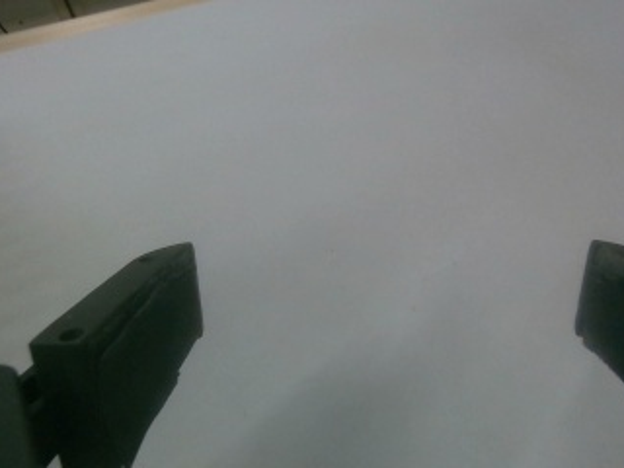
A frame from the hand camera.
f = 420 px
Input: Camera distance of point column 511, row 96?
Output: approx. 24.8 cm
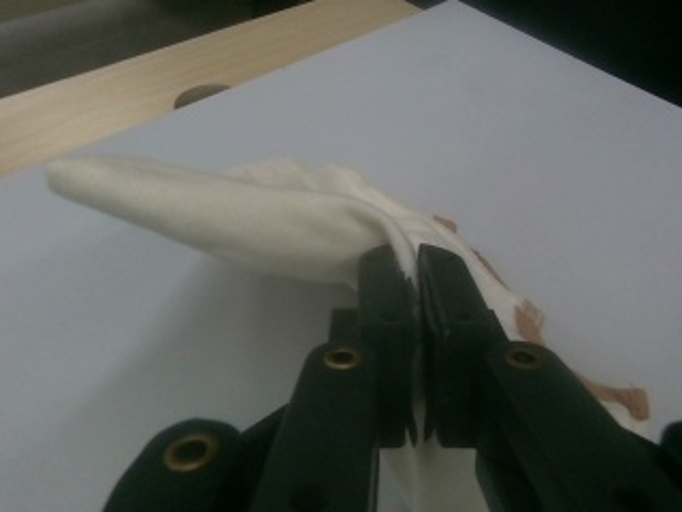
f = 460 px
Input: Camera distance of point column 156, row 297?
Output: approx. 19.3 cm
